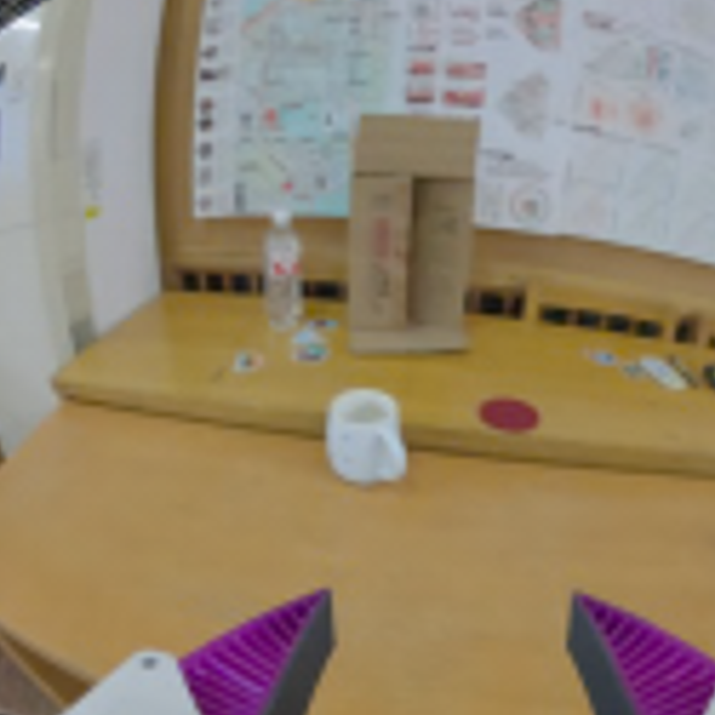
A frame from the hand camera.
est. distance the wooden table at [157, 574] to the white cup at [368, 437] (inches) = 12
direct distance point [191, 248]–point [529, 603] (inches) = 44
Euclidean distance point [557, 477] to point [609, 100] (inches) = 30
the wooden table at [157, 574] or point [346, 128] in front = wooden table at [157, 574]
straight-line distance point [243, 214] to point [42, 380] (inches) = 23
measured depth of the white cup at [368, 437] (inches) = 23
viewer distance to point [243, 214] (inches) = 45
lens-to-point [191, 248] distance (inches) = 48
